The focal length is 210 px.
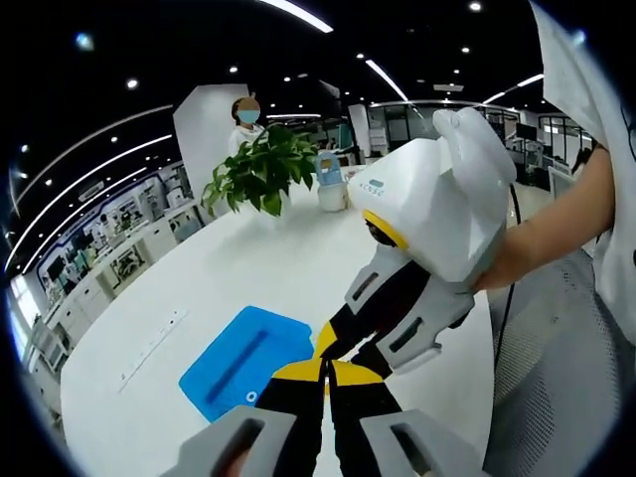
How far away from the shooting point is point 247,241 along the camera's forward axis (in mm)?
649

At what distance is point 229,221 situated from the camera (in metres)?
0.922

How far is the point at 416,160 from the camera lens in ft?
0.254

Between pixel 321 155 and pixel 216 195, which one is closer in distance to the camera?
pixel 216 195

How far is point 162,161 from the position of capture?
322.4cm

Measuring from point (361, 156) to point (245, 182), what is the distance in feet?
5.274

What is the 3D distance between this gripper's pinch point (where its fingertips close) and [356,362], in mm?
29

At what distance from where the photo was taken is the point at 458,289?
0.315 feet

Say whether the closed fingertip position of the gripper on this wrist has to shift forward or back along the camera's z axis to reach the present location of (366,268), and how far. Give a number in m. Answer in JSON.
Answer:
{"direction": "forward", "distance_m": 0.044}

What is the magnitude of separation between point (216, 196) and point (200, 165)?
2.684m

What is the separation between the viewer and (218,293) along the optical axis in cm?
43.3

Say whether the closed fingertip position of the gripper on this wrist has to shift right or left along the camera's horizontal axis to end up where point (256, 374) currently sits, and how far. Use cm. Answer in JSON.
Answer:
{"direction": "left", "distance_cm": 10.3}

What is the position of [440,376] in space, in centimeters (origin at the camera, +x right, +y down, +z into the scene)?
(13.4, 14.3, 19.5)

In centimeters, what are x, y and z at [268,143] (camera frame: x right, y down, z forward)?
(-18.2, -34.4, 55.5)

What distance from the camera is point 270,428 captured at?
4.6 centimetres

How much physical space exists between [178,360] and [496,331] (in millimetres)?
524

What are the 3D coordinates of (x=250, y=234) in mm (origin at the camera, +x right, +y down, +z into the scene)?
(-274, -79, 702)

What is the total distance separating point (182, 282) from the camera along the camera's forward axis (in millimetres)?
514

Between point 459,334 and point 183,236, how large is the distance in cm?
354.1

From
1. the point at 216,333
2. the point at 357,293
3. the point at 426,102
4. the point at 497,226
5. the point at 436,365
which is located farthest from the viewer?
the point at 426,102

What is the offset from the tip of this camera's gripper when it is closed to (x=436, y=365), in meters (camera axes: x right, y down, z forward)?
(0.130, 0.076, 0.094)

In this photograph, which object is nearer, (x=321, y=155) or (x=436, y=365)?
(x=436, y=365)

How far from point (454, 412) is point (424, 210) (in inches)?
8.94

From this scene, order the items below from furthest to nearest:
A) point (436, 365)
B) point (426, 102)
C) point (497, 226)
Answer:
1. point (426, 102)
2. point (436, 365)
3. point (497, 226)

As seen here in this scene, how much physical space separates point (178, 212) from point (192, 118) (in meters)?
1.377

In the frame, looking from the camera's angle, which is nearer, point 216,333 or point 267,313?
point 267,313

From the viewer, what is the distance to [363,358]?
0.430ft
